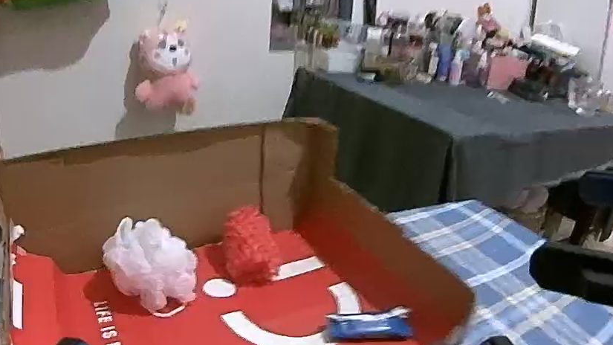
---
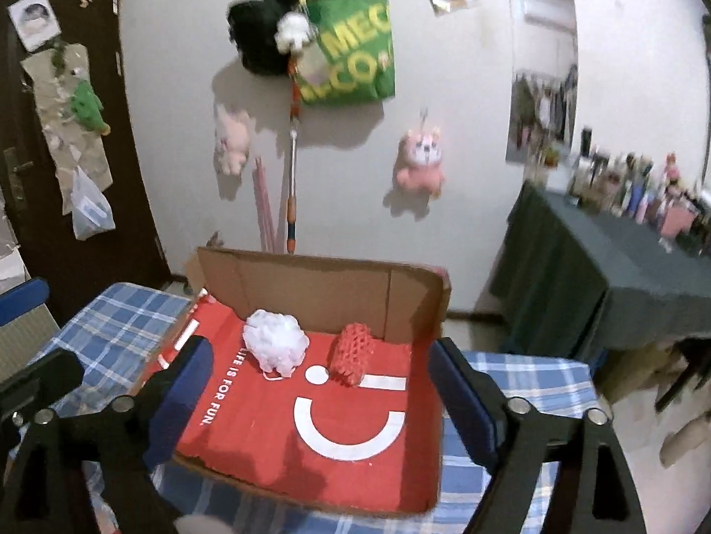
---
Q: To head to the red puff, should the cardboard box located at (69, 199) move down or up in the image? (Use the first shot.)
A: Down.
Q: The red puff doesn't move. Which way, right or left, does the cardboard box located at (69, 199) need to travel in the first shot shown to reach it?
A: Right.
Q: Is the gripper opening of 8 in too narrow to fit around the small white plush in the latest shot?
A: No.
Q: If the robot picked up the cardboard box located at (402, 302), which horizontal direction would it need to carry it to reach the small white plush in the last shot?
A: Left.
